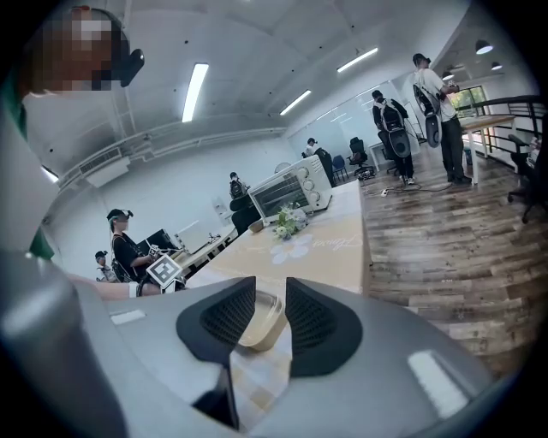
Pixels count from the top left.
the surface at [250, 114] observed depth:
3.25 metres
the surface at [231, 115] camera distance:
2.78 metres
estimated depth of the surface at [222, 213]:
3.36 metres
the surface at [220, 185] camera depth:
3.47 metres
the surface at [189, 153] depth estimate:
3.02 metres
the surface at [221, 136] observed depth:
3.07 metres
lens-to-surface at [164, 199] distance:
2.60 metres
